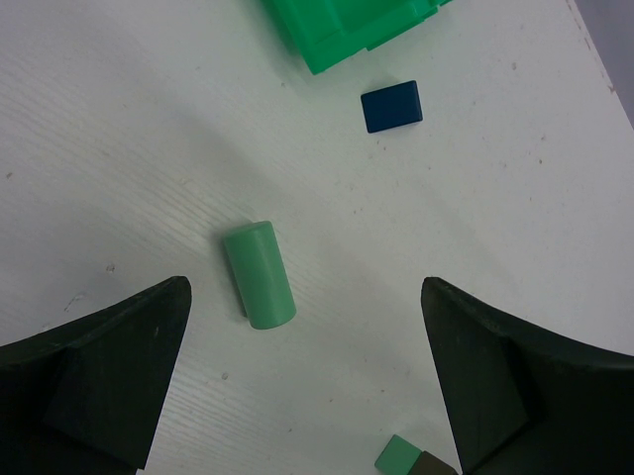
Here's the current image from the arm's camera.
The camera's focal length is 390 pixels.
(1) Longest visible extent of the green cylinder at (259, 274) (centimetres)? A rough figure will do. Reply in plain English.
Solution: The physical length of the green cylinder at (259, 274) comes to roughly 6 centimetres.
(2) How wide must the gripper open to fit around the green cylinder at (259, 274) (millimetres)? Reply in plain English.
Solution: For the green cylinder at (259, 274), the width is 29 millimetres.
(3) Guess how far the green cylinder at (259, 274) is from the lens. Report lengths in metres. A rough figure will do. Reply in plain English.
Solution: The estimated depth of the green cylinder at (259, 274) from the camera is 0.22 metres.
